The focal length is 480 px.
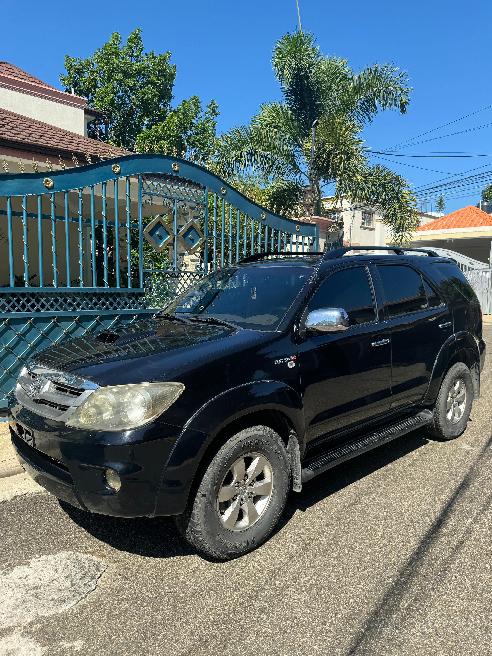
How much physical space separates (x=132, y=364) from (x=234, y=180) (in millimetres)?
15144

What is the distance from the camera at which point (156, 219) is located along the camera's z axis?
6453mm

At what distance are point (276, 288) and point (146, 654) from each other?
2453 mm

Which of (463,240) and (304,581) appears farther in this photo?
(463,240)

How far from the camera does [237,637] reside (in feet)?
7.45

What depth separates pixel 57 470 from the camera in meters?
2.68

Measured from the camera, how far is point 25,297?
5266 mm

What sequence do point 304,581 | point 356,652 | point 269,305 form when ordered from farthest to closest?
point 269,305 → point 304,581 → point 356,652

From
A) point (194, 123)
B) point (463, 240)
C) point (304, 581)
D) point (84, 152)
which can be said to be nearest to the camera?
point (304, 581)

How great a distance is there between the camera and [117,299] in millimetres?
6070

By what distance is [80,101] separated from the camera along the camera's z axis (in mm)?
16062

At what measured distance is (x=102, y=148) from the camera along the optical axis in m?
10.6

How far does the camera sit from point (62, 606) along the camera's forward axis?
2482 millimetres

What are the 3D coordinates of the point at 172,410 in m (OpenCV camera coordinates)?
(-0.39, 0.44, 2.52)

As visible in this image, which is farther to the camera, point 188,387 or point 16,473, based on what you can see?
point 16,473

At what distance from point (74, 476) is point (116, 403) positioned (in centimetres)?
46

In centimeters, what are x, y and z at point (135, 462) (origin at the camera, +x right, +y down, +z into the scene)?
(-57, 69, 244)

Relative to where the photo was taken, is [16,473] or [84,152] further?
[84,152]

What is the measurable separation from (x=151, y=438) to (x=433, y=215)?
52504mm

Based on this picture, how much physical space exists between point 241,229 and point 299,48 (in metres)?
8.52

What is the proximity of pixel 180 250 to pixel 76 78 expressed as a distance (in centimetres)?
3165

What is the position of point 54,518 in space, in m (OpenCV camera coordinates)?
(-1.35, 1.34, 3.35)

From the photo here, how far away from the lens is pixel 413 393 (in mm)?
4266
